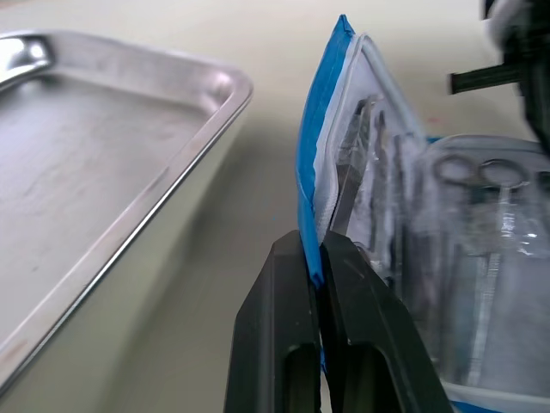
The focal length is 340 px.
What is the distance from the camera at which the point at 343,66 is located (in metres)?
0.12

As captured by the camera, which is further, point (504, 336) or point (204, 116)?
point (204, 116)

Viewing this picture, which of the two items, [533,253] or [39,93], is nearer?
[533,253]

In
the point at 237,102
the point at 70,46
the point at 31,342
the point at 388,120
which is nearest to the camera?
the point at 31,342

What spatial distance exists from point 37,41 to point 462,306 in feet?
1.06

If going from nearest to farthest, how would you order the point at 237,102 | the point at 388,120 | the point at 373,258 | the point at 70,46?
1. the point at 373,258
2. the point at 388,120
3. the point at 237,102
4. the point at 70,46

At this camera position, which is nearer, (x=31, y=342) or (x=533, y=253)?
(x=31, y=342)

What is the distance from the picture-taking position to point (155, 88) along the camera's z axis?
9.75 inches

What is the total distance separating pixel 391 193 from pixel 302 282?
9.2cm

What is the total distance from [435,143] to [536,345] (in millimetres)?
112

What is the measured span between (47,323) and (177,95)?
18.5cm

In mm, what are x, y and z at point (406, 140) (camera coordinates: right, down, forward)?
(65, -33, 169)

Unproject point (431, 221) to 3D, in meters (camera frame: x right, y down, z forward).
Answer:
(0.067, 0.007, 0.145)

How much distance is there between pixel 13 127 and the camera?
21.7 cm

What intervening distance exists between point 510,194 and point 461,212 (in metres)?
0.03

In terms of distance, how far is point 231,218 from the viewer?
172 mm

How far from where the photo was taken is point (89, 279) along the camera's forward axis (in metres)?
0.11

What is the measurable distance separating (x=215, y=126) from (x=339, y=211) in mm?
100

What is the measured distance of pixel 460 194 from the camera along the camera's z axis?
160mm

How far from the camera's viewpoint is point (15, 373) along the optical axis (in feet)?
0.30

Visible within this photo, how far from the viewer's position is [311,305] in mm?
64

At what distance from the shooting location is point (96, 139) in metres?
0.21

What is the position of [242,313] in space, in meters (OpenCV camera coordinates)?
(-0.006, 0.021, 0.065)
